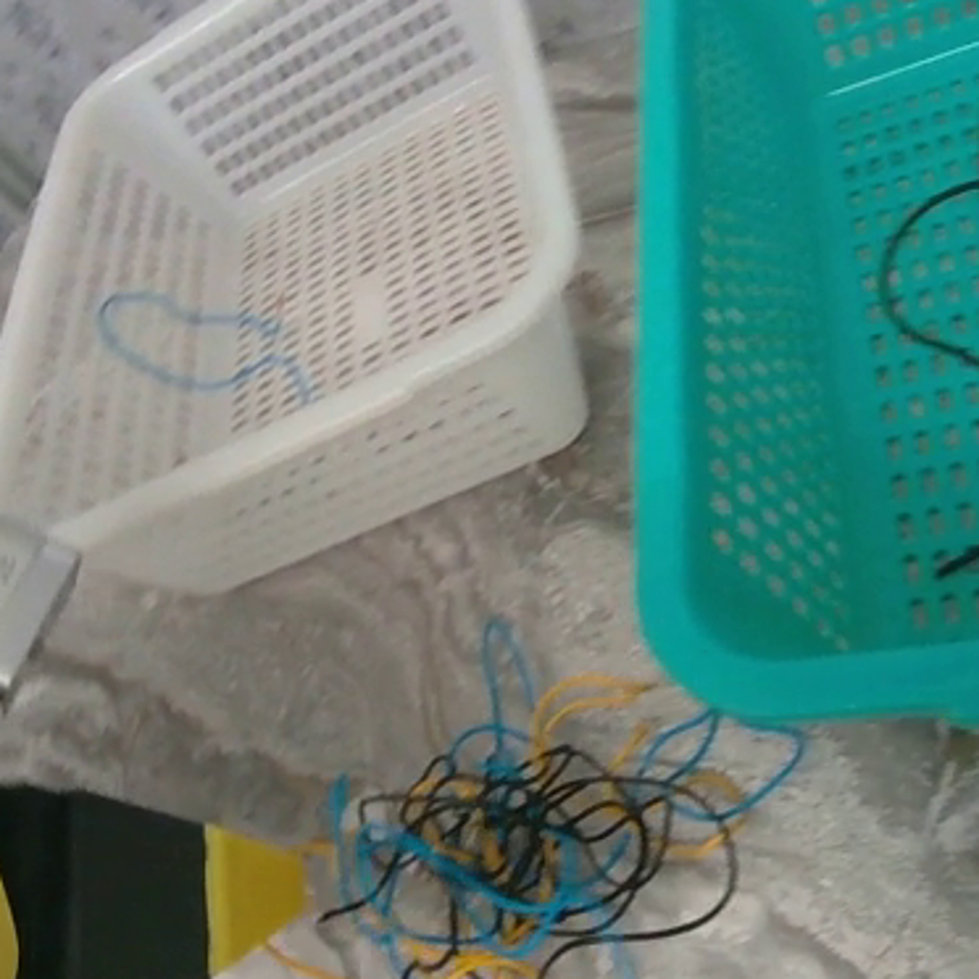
- In which direction, left or right, would the teal basket located at column 922, row 664 travel across the frame if it were brought toward the middle?
- left
- To hold on to the white basket located at column 314, row 503 for as long as possible while panning, which way should the camera go, right or left?
- left
